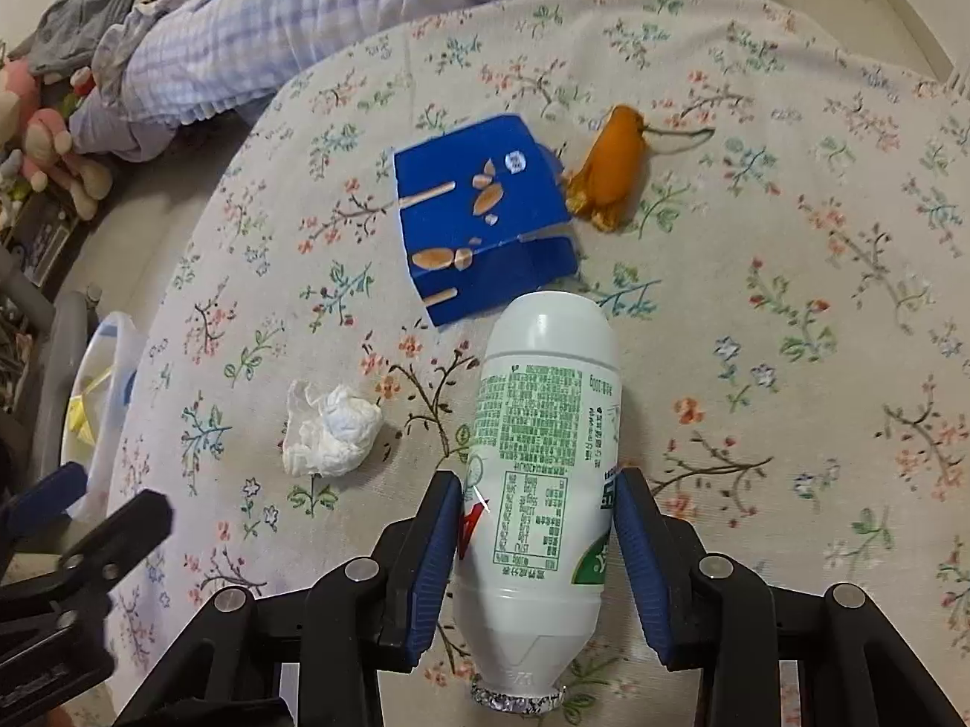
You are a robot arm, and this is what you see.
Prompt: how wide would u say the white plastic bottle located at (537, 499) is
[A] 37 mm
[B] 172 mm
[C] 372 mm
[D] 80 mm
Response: A

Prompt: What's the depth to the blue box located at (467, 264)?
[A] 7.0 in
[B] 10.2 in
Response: A

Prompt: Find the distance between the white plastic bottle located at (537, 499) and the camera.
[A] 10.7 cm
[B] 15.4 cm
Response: A

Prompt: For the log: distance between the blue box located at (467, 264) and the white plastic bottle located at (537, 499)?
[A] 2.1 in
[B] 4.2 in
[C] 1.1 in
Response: B

